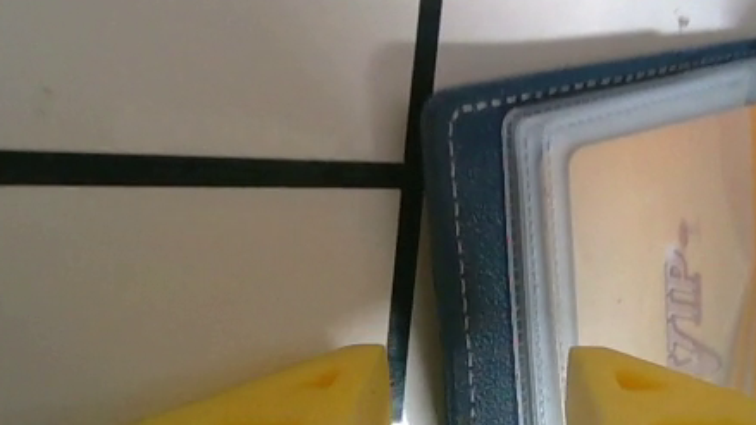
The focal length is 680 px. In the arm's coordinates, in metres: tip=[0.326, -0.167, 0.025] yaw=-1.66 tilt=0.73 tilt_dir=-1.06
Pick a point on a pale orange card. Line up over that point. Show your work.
Pale orange card: pixel (669, 198)
Where the gripper would land: (446, 358)
Error right in the picture ≈ 0.045 m
Error up in the picture ≈ 0.020 m
Picture right, in the arm's axes = (cos(yaw), sin(yaw)) = (cos(-1.66), sin(-1.66)) = (-0.089, -0.996)
Picture up, in the arm's axes = (-sin(yaw), cos(yaw)) = (0.996, -0.089)
Move = error right × picture right + error up × picture up = 0.045 × (-0.089, -0.996) + 0.020 × (0.996, -0.089) = (0.016, -0.047) m
New position = tip + move = (0.326, -0.167) + (0.016, -0.047) = (0.342, -0.214) m
Length of the move = √(0.016² + (-0.047)²) = 0.050 m
Lined up before moving (within 0.02 m)? 0.050 ≥ 0.02, so no
